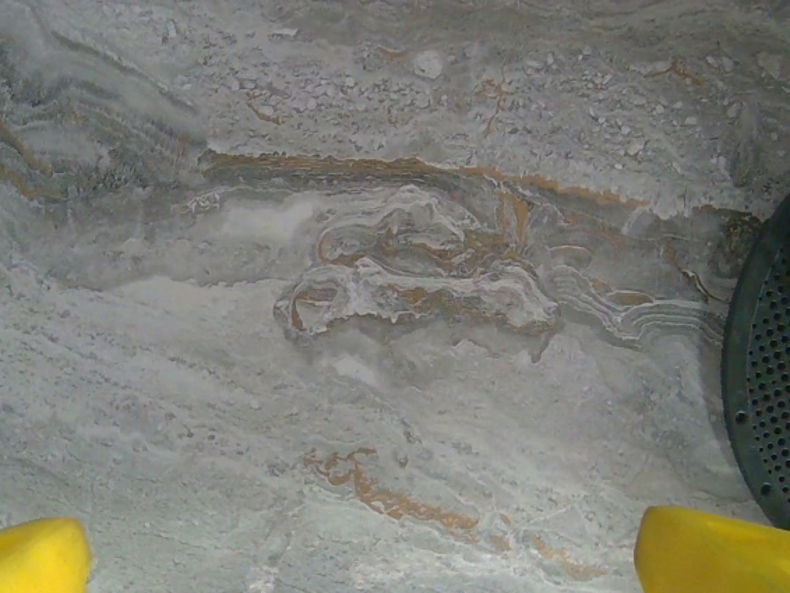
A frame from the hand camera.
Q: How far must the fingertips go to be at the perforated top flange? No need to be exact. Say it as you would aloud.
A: nineteen centimetres
